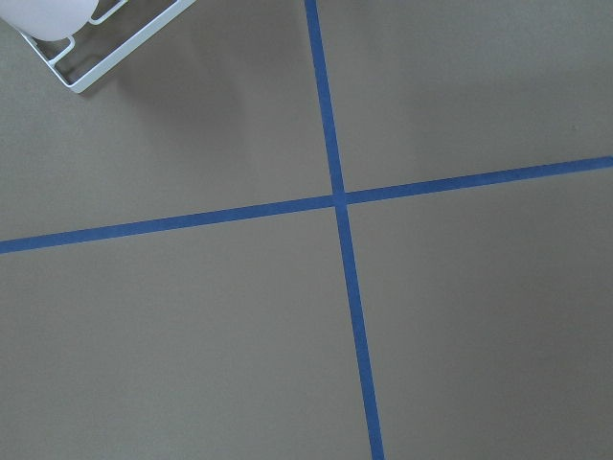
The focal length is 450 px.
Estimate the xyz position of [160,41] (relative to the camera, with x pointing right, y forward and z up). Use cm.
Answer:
(-12.4, 37.6, 16.1)

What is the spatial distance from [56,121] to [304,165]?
211 millimetres

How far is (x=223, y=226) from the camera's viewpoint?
368 mm

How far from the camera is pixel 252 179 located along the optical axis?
371 millimetres

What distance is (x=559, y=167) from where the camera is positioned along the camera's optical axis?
0.373m

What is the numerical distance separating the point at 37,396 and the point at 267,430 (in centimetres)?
18.9

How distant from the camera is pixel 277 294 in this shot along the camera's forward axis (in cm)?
36.6

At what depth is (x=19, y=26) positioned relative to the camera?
10.94 inches

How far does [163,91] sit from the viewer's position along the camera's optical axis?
14.74 inches

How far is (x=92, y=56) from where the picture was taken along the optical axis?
374mm

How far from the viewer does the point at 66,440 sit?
0.359 metres

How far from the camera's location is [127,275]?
366mm

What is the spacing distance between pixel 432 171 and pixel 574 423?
236 mm

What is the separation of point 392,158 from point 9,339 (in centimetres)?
34.9

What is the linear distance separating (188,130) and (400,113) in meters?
0.179

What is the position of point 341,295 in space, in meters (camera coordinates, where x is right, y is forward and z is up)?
(0.028, 0.366, -0.052)

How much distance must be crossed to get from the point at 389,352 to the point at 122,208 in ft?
0.818

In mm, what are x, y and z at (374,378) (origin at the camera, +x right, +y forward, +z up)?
(54, 362, -118)
